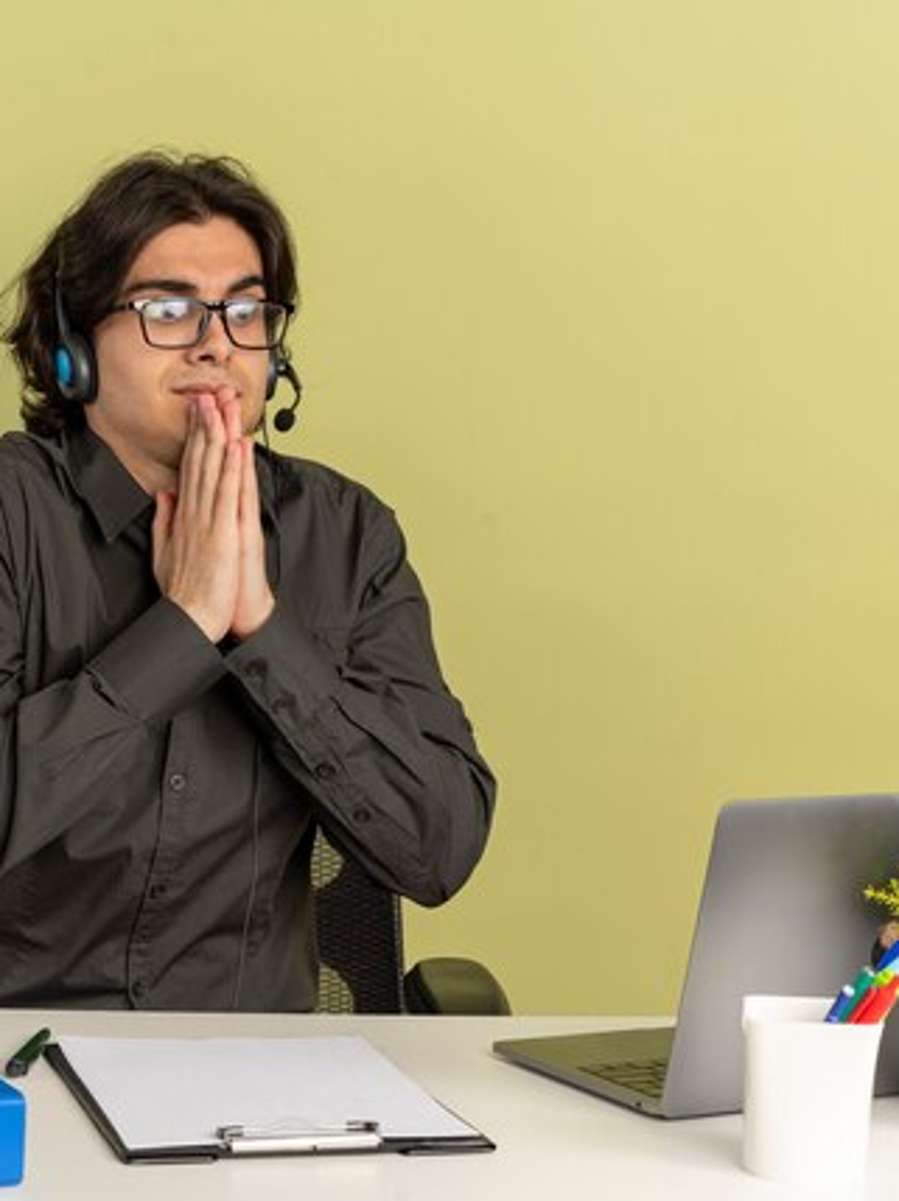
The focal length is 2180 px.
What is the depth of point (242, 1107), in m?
1.551
